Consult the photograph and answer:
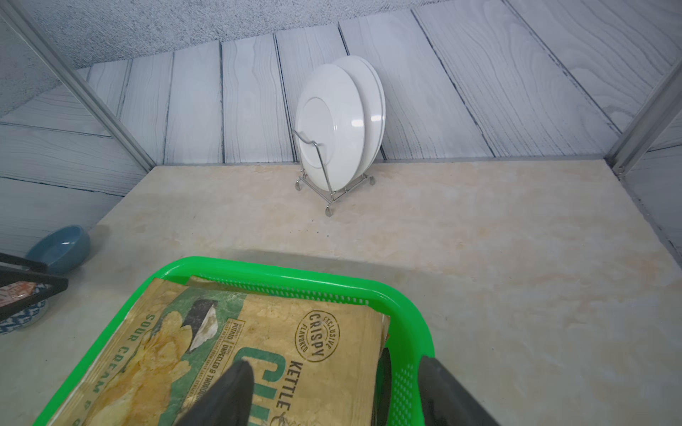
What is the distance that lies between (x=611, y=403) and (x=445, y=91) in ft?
1.472

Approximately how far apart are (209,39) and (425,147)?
0.479 meters

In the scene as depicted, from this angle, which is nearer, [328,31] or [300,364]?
[300,364]

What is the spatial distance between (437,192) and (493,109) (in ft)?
0.556

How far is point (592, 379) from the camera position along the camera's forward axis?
0.256 metres

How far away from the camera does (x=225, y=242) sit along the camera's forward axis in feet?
1.553

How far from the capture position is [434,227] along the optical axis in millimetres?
408

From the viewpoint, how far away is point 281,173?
22.74 inches

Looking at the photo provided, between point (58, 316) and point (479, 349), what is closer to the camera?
point (479, 349)

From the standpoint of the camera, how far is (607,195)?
390 millimetres

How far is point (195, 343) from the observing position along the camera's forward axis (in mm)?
253

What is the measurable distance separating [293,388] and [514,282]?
1.036 ft

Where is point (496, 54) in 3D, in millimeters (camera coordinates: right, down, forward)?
(256, -258, 382)

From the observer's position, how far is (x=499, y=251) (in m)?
0.362

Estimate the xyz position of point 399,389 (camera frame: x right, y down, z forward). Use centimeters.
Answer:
(6.4, 15.4, 24.3)

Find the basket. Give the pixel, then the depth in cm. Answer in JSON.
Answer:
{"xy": [295, 276], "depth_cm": 29.2}

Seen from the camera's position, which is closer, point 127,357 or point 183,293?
point 127,357

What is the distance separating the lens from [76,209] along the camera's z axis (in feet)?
1.951
